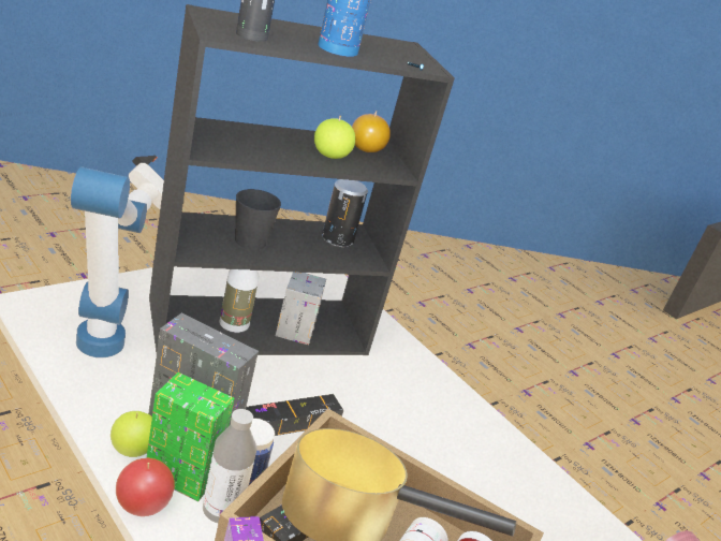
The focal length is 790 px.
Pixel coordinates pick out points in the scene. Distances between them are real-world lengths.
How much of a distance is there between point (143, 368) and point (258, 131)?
47.9cm

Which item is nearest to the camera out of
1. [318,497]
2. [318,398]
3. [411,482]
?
[318,497]

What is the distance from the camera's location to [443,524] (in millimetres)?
1286

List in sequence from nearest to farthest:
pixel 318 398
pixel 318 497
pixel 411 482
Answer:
pixel 318 497
pixel 411 482
pixel 318 398

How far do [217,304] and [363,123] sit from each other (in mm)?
493

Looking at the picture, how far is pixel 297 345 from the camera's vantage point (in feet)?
5.21

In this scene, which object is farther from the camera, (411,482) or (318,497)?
(411,482)

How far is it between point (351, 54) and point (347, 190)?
291 mm

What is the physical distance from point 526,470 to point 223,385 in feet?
1.97

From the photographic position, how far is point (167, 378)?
48.80 inches

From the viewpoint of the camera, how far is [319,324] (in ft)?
5.46

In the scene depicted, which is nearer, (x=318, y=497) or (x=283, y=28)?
(x=318, y=497)

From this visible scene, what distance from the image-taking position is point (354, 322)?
66.39 inches

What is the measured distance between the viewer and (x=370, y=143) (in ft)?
4.75

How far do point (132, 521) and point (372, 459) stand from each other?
0.37 meters

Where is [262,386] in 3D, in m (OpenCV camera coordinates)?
(-0.182, 0.216, 1.469)

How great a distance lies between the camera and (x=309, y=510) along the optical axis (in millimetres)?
1117

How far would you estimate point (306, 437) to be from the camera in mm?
1204

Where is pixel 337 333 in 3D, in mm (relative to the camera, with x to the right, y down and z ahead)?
(-48, 131, 1655)

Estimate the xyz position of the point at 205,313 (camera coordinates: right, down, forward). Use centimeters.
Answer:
(-31.4, 8.8, 160.1)

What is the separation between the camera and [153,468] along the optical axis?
1144 mm

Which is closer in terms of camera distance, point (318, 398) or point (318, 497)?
point (318, 497)

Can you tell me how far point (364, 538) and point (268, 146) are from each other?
26.77 inches
